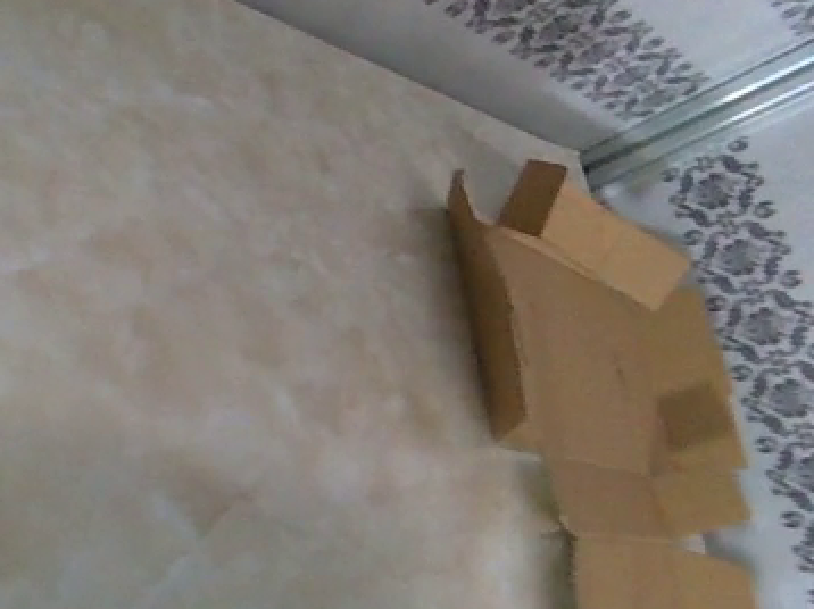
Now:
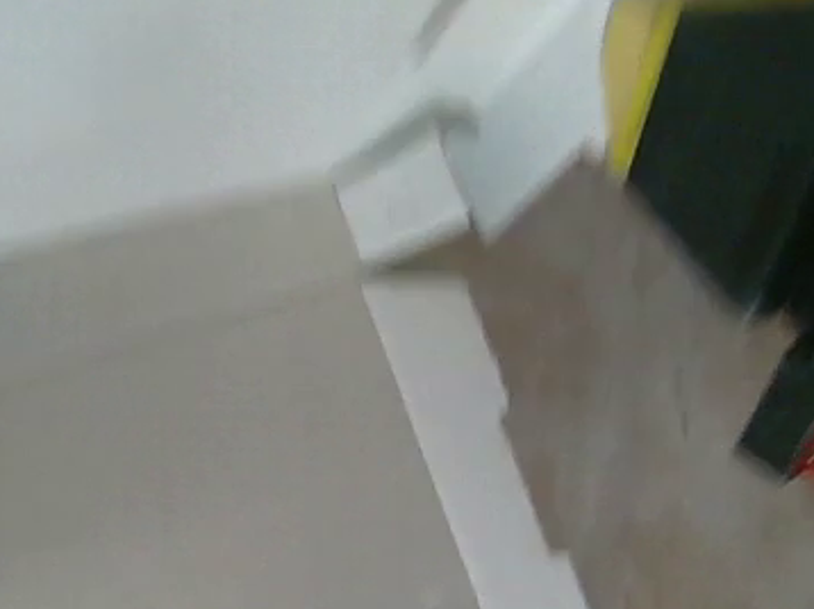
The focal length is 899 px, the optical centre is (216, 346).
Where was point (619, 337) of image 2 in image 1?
out of view
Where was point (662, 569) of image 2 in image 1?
out of view
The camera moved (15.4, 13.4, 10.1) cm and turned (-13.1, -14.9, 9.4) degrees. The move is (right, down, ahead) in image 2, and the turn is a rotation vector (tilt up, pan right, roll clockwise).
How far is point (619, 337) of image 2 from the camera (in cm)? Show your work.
In image 1: out of view, so can't triangulate
Estimated depth ≈ 27.7 cm
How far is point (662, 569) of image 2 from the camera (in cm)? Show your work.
In image 1: out of view, so can't triangulate
Estimated depth ≈ 26.2 cm
